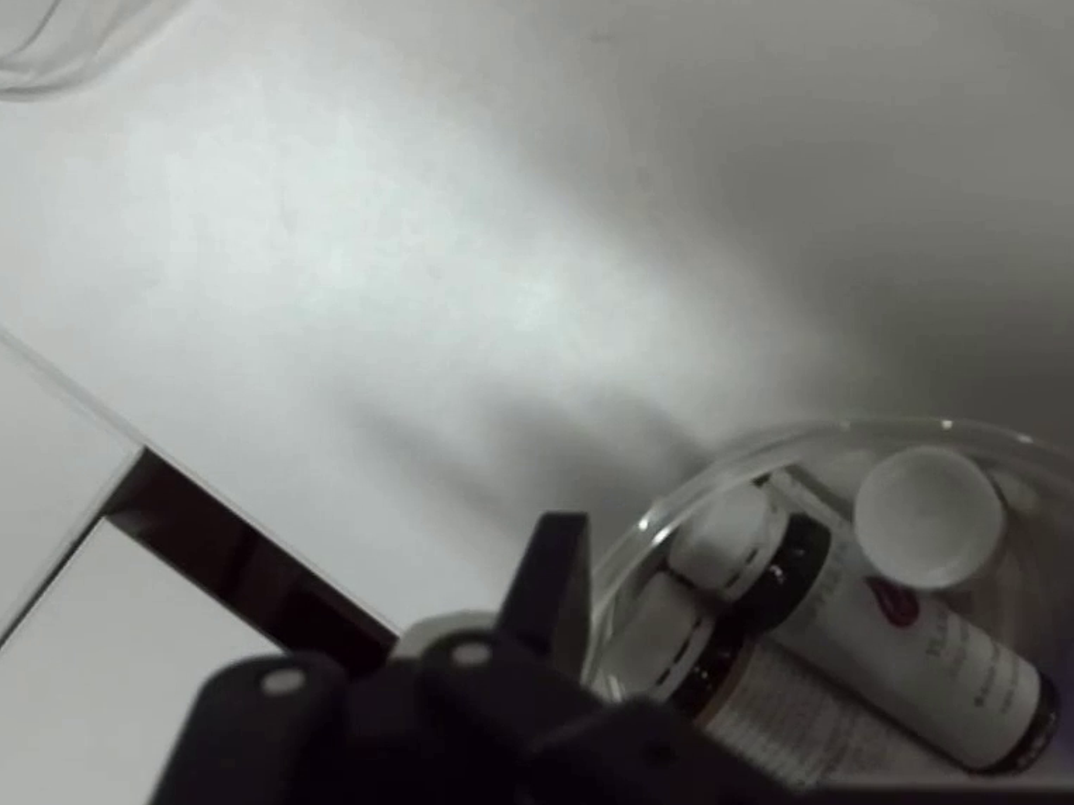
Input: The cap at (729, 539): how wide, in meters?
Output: Approximately 0.016m.
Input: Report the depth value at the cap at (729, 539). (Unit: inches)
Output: Roughly 7.5in from the viewpoint.
